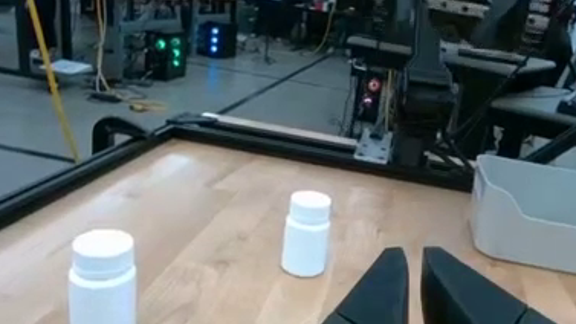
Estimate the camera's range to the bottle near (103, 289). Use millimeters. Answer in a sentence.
From the lens, the bottle near (103, 289) is about 331 mm away.

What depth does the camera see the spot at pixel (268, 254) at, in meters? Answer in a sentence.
In camera coordinates, the spot at pixel (268, 254) has a depth of 0.482 m.

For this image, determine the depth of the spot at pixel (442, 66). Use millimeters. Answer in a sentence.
The z-distance from the camera to the spot at pixel (442, 66) is 702 mm.

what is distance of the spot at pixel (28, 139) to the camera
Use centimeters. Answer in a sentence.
Relative to the camera, the spot at pixel (28, 139) sits at a depth of 311.2 cm.

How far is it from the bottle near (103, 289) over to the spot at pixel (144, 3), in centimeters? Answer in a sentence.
In the real scene, the bottle near (103, 289) and the spot at pixel (144, 3) are separated by 472.5 cm, point to point.

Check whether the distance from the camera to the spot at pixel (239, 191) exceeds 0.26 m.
yes

